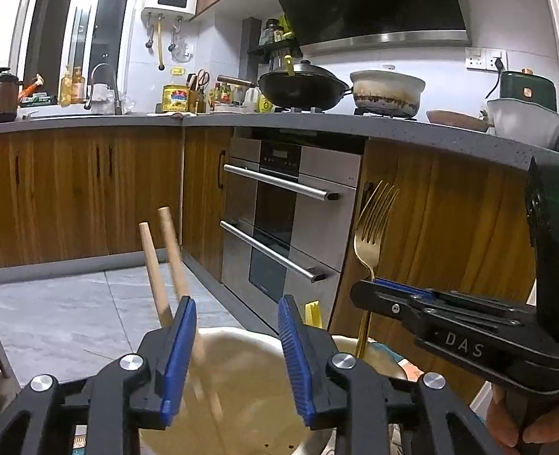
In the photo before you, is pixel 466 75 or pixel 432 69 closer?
pixel 466 75

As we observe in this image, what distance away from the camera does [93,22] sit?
1.40m

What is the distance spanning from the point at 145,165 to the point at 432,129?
127.2 centimetres

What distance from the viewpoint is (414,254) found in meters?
0.57

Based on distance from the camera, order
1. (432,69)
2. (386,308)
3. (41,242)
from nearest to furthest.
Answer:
(386,308)
(432,69)
(41,242)

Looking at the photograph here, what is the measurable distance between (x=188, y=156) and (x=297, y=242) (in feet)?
2.73

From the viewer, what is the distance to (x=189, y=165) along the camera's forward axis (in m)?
1.39

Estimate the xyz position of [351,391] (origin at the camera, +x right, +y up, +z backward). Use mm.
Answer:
(20, -43, -70)

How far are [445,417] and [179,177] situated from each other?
1553 mm

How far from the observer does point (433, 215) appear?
1.724 feet

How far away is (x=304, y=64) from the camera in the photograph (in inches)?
41.96

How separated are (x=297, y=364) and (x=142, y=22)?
2174 mm

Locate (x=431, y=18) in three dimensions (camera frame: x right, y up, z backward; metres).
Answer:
(0.588, 0.749, -0.806)

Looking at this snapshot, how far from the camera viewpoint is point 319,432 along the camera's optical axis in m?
0.09

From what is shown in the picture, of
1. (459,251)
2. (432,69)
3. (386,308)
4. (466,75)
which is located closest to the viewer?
(386,308)

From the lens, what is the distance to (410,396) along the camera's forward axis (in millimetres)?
73

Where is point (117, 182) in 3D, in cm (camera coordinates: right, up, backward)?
(-76.2, 21.8, -127.5)

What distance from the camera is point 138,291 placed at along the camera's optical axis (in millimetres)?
1265

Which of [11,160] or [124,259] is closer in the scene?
[11,160]

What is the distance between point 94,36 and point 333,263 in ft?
6.70

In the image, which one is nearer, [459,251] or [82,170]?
[459,251]

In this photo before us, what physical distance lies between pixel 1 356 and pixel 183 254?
1147 mm

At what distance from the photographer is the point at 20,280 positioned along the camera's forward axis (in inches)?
42.00
